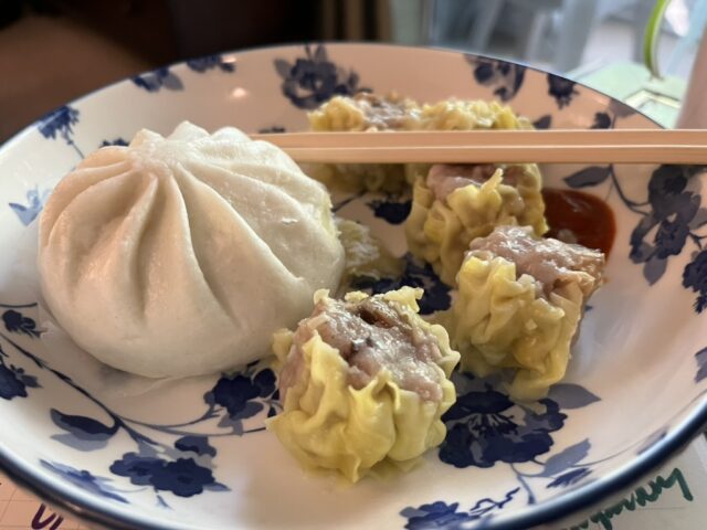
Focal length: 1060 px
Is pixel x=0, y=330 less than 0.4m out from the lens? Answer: Yes.
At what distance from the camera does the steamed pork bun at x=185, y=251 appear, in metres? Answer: ~0.286m.
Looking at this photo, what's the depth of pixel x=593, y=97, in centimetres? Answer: ~36.1cm.
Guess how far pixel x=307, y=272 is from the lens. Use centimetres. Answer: ~30.3cm.
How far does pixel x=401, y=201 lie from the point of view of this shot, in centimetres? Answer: ~36.4cm.
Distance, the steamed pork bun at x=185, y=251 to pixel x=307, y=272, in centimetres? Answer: ~3.7cm.
